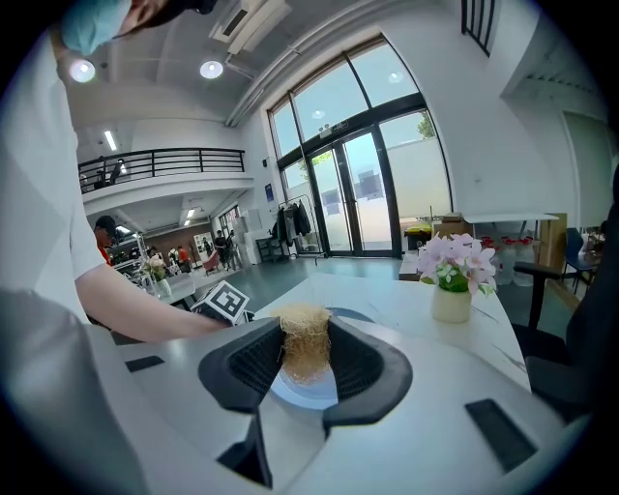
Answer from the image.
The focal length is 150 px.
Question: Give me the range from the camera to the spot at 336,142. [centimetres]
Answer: 253.7 centimetres.

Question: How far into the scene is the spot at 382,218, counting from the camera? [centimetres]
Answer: 243.1 centimetres.

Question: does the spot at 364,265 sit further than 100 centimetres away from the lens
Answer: Yes.

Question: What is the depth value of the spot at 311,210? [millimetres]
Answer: 3310 millimetres.

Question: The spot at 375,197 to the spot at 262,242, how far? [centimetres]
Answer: 314.9 centimetres.

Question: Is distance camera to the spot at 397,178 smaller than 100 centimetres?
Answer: No.

